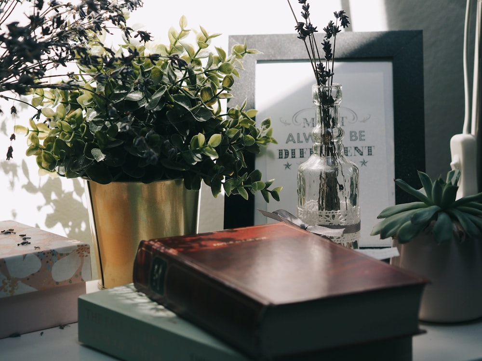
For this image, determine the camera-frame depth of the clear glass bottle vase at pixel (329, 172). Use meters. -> 0.740
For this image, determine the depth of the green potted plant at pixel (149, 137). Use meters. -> 0.660
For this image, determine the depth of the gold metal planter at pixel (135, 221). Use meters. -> 0.714
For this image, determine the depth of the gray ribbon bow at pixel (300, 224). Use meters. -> 0.715
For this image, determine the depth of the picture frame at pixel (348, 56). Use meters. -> 0.822
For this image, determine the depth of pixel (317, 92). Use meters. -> 0.733
